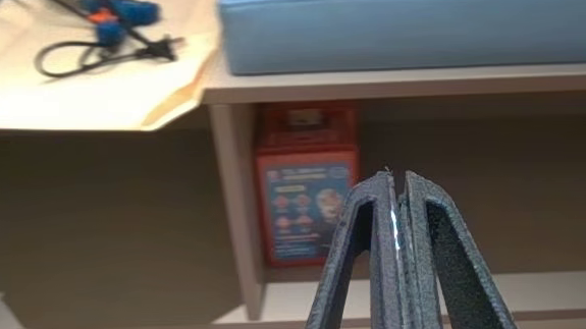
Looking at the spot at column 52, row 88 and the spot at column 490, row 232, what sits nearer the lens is the spot at column 52, row 88.
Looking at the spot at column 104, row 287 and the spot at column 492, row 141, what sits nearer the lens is the spot at column 104, row 287.
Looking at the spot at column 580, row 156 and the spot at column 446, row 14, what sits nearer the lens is the spot at column 446, row 14.
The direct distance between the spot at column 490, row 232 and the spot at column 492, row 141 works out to 0.25 m.
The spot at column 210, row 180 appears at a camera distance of 1.13 m.
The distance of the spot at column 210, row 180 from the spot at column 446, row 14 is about 0.58 m.
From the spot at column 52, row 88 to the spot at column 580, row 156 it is 0.86 m.
